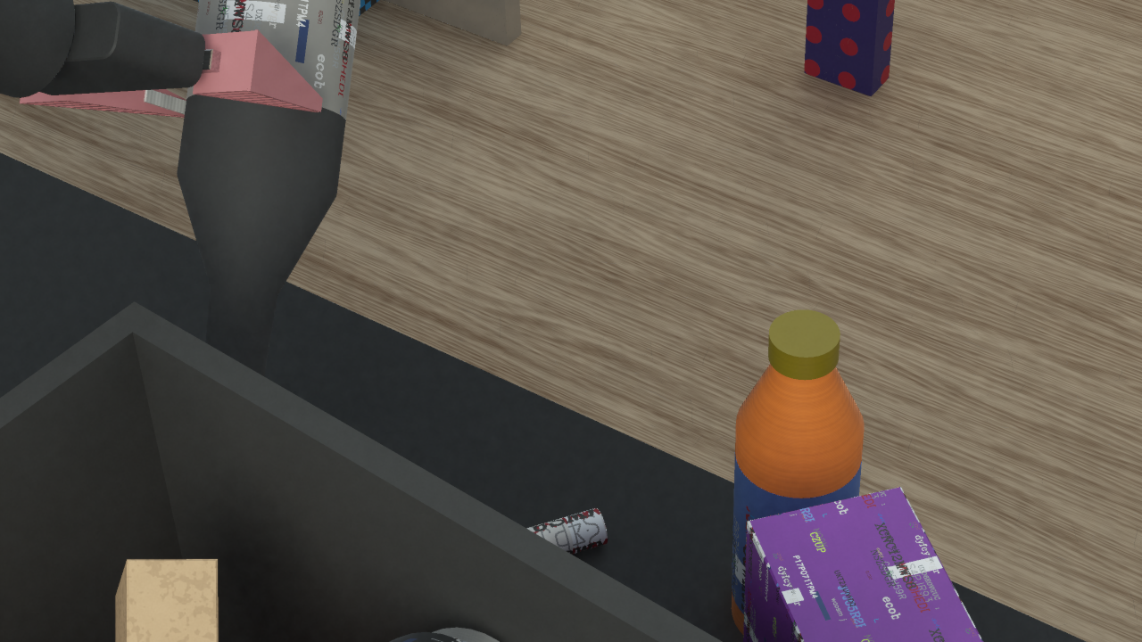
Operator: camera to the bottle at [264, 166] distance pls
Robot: That's 1.03 m.
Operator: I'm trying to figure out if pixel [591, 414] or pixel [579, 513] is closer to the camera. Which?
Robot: Pixel [579, 513] is closer.
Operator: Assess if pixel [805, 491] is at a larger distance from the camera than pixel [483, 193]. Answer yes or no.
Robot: no
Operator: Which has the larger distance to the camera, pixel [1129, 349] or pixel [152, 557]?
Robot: Pixel [1129, 349] is the farther one.
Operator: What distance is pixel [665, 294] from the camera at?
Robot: I'd say 2.48 m.
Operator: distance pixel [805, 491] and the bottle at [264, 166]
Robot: That's roughly 0.29 m.
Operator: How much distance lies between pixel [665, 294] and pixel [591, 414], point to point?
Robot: It's about 0.20 m.
